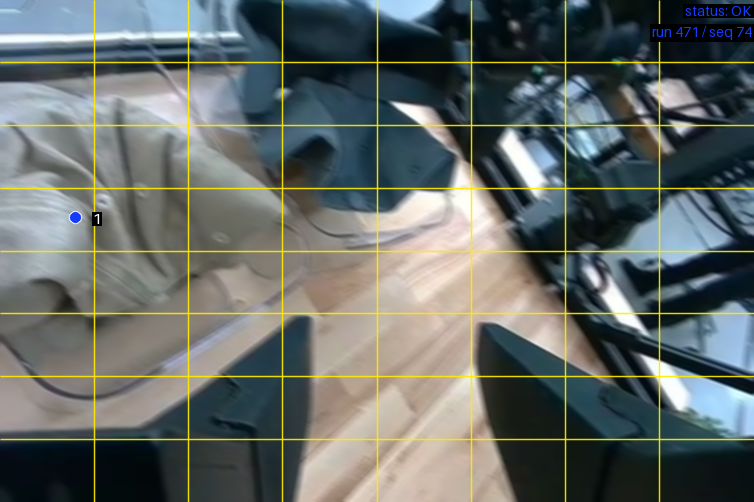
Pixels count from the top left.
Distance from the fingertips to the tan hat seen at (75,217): 20.3 cm.
